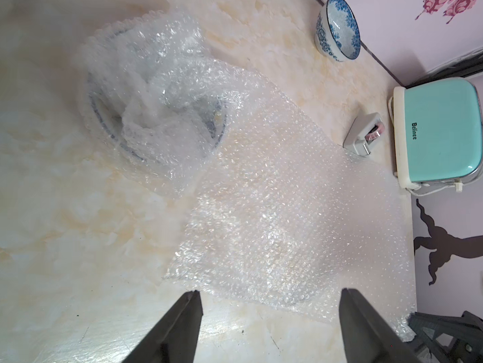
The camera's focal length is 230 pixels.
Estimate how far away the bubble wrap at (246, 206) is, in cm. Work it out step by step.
Physical size ≈ 32.0 cm
Edges: (186, 285), (312, 122)
Size in the image = sqrt((312 - 186)^2 + (285 - 122)^2) = 206 px
Distance = focal length * physical size / size in the image = 230 * 32.0 / 206 = 35.7 cm
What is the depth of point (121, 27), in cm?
18.6
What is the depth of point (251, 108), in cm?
33.9
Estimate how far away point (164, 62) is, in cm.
20.6
